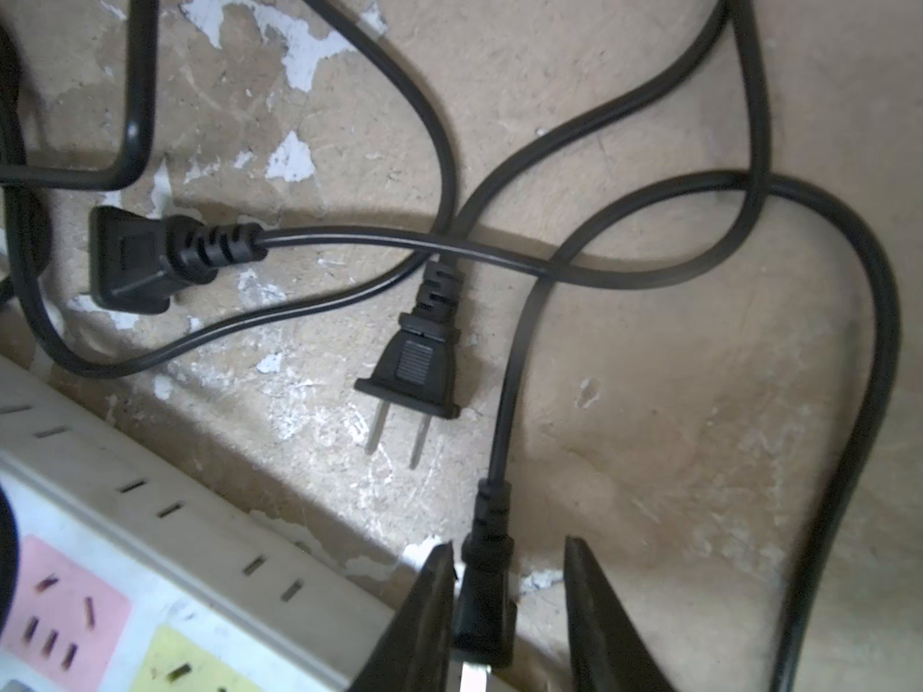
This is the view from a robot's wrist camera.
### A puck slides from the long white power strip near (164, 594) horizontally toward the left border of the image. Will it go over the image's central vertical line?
no

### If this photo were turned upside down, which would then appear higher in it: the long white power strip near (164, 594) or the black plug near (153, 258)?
the long white power strip

